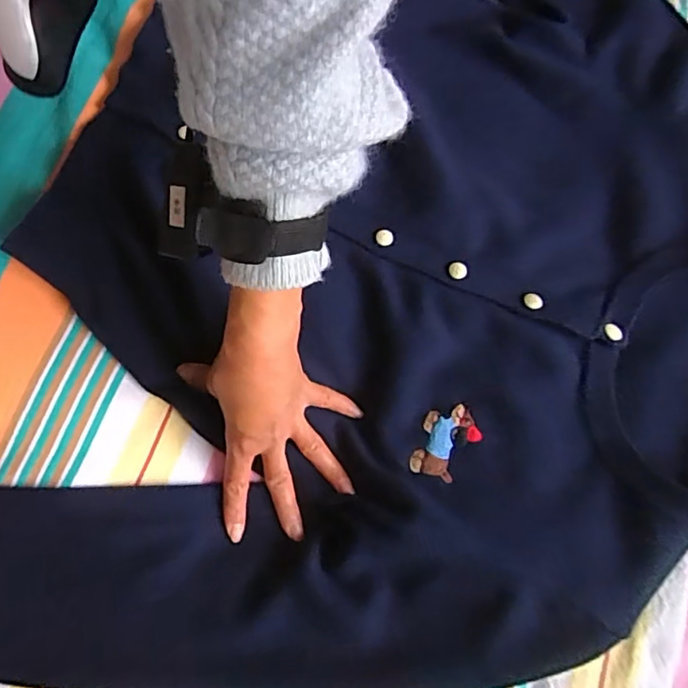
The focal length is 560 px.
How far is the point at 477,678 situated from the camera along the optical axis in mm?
398

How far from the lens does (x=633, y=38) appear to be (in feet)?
1.57

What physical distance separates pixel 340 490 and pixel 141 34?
15.61 inches

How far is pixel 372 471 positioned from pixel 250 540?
0.10 meters

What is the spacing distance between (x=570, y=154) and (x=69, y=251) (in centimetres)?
40.8

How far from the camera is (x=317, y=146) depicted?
9.77 inches

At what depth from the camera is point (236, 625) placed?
40.0 cm

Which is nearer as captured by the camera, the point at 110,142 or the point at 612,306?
the point at 110,142

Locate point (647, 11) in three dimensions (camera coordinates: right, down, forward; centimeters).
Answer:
(25.9, -29.3, 50.5)

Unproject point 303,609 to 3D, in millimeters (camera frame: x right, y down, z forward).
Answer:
(-32, 179, 408)

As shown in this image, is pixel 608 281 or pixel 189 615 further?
pixel 608 281

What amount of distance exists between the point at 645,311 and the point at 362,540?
269 millimetres

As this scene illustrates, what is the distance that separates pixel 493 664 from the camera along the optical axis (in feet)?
1.31

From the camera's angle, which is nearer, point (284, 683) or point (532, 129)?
point (284, 683)

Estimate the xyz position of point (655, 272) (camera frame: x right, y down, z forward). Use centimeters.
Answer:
(22.8, -5.9, 46.4)

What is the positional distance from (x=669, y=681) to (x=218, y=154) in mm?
446

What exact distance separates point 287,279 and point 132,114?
230mm

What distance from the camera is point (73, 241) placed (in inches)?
15.38

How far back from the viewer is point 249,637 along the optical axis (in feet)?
1.31

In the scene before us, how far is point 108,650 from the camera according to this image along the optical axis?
38.0 centimetres

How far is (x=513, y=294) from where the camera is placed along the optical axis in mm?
454
